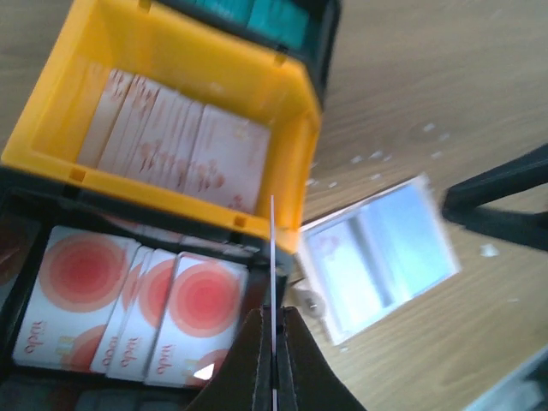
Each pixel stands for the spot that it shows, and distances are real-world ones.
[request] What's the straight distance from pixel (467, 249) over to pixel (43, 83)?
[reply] 38.8 centimetres.
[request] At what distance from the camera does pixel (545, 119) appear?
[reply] 43.4 centimetres.
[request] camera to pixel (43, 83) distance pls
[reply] 17.6 centimetres.
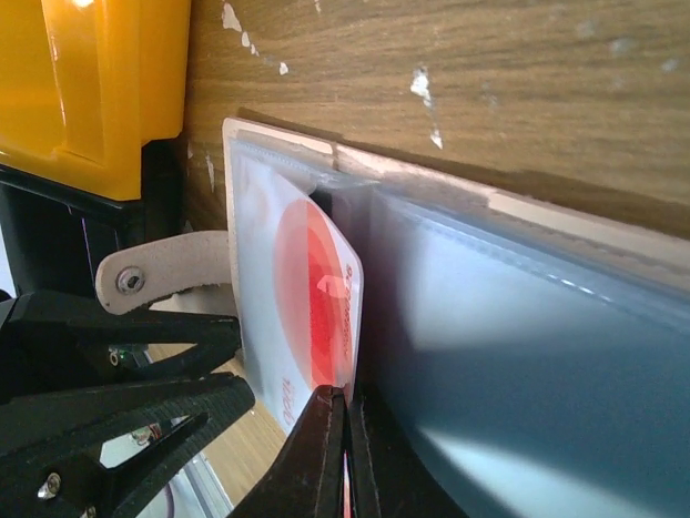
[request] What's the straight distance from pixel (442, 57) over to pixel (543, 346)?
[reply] 4.8 centimetres.
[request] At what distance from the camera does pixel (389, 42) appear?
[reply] 7.9 centimetres.
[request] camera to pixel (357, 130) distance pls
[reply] 9.2 centimetres.
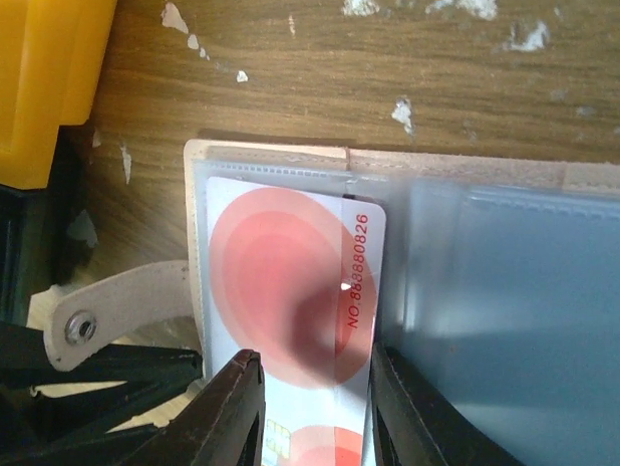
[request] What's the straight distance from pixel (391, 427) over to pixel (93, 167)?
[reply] 16.0 centimetres.
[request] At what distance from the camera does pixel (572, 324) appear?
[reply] 6.9 centimetres.
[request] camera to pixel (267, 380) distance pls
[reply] 11.4 centimetres.
